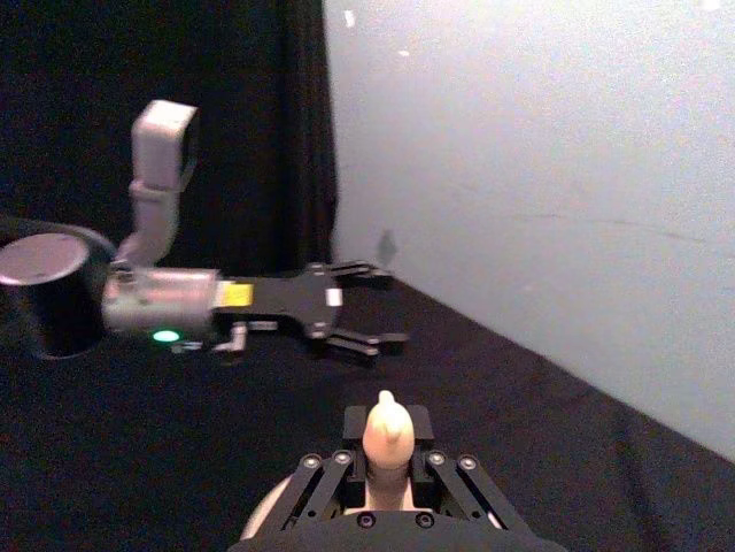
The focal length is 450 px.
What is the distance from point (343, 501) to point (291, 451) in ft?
0.93

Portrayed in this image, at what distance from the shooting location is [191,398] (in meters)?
0.46

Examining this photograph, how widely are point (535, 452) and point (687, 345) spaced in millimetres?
169

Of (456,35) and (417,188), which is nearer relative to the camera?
(456,35)

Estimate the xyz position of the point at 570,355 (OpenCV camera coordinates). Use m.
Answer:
(0.235, 0.091, 0.515)

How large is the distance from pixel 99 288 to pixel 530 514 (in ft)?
1.16

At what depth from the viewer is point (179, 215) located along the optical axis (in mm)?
894

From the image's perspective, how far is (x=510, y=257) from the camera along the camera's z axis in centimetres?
57.1

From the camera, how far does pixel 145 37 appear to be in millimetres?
780

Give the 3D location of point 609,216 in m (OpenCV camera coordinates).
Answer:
(0.243, -0.059, 0.447)

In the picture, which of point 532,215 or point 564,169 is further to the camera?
point 532,215

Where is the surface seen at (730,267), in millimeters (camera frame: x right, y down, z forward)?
(296, -7, 362)

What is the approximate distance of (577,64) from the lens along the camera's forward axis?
45.0cm

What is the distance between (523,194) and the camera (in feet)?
1.76

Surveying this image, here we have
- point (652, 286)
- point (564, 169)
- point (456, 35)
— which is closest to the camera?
point (652, 286)

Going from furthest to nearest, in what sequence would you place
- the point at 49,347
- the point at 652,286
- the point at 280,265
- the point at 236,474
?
1. the point at 280,265
2. the point at 652,286
3. the point at 236,474
4. the point at 49,347

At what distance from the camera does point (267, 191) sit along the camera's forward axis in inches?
38.07

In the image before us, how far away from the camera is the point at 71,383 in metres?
0.47

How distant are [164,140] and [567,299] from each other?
17.15 inches

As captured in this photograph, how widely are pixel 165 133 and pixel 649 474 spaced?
0.43m

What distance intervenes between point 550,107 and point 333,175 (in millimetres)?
558

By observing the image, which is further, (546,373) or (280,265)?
(280,265)

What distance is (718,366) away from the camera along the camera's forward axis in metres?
0.38
